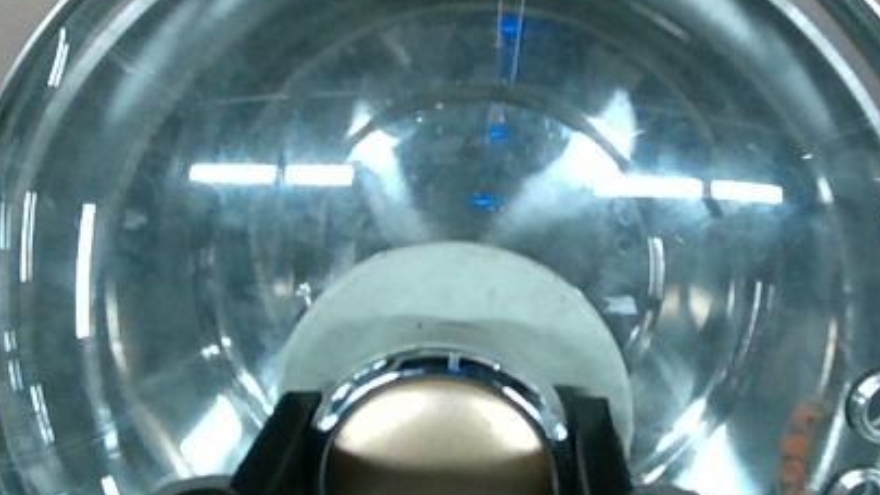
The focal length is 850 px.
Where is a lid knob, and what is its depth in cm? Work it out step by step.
Location: (446, 476)
Edges: (322, 486), (555, 486)
Size in the image = 555 - 322 = 233 px
True size: about 3.9 cm
Distance from the camera = focal length * true size / size in the image = 850 * 3.9 / 233 = 14.2 cm
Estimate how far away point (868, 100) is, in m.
0.199
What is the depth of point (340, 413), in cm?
14.1
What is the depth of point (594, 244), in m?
0.220
